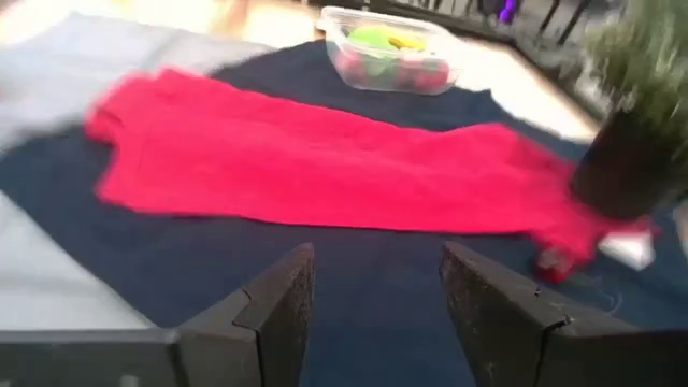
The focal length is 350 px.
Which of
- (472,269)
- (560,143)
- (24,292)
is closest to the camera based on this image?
(472,269)

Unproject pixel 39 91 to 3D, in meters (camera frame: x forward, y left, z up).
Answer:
(0.264, 0.234, 0.080)

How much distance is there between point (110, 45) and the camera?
1.113 feet

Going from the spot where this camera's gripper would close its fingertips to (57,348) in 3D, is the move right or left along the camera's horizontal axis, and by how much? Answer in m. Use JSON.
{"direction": "left", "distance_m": 0.040}

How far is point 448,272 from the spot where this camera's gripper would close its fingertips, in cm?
2.1

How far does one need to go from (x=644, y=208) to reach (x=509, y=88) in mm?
290

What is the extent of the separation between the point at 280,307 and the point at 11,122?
275 mm

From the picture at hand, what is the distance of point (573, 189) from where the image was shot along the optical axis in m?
0.33

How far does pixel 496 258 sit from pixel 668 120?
0.497 feet

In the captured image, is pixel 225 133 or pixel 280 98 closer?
pixel 225 133

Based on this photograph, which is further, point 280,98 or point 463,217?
point 280,98

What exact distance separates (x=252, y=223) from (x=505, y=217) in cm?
18.9

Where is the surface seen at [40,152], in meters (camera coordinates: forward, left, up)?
(0.216, 0.190, 0.028)

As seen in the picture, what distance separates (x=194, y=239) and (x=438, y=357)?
0.468ft

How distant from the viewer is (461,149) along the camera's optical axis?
12.04 inches

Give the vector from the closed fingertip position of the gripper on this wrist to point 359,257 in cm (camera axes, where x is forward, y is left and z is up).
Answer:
(10.2, 0.2, -1.8)

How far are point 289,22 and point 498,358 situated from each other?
1.790 feet

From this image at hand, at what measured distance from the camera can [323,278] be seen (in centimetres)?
19.4

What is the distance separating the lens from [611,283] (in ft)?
0.81

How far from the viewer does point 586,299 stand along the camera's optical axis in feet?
0.75

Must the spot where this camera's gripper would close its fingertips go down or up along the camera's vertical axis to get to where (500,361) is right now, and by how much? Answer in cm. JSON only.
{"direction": "down", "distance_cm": 1.8}

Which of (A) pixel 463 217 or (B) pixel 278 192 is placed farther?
(A) pixel 463 217

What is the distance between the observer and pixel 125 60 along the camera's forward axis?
0.33 m

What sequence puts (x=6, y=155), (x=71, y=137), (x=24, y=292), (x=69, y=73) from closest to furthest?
1. (x=24, y=292)
2. (x=6, y=155)
3. (x=71, y=137)
4. (x=69, y=73)

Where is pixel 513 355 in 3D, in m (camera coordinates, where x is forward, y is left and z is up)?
(0.071, -0.035, -0.033)

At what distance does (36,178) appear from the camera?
0.20 m

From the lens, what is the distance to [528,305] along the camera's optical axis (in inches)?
2.61
